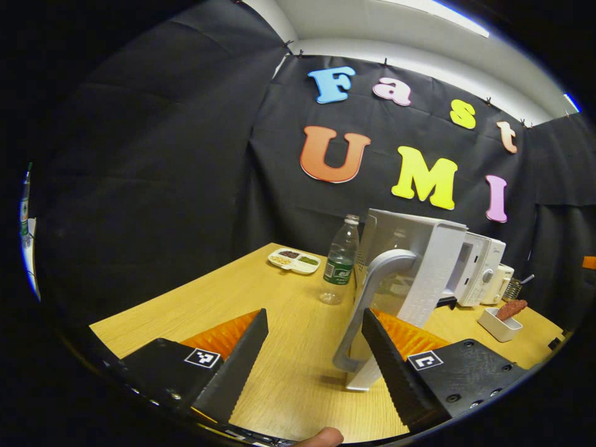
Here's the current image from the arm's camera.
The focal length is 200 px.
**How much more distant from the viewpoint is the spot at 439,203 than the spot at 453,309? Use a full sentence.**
Relative to the camera, the spot at 439,203 is deeper than the spot at 453,309 by 15.2 inches.

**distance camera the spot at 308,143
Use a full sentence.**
The spot at 308,143 appears at a camera distance of 32.2 inches.

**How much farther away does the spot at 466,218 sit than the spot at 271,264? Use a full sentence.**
Subtracting the depth of the spot at 271,264 from that of the spot at 466,218 gives 5.6 inches.

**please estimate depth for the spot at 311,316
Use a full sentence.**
The spot at 311,316 has a depth from the camera of 12.7 inches.

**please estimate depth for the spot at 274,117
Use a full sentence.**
Measured from the camera, the spot at 274,117 is 31.6 inches away.

